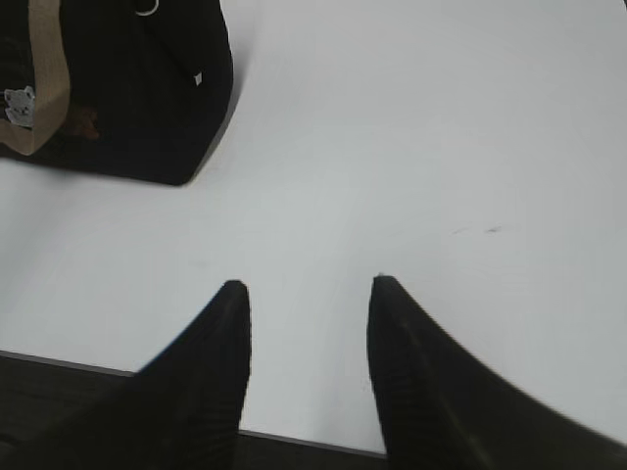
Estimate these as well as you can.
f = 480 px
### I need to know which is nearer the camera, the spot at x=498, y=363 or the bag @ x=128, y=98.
The spot at x=498, y=363.

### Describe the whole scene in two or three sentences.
A mostly bare white surface fills most of the view, with a dark item that has a tan strap-like band partly visible in the top left corner. Two dark gripper fingers reach in from the bottom edge. Below the near edge of the surface, the area is dark.

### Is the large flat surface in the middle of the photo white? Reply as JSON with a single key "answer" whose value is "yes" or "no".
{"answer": "yes"}

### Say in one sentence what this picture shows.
The picture shows a gripper's two dark fingers over a mostly empty white surface, with a dark item with a tan band in one corner.

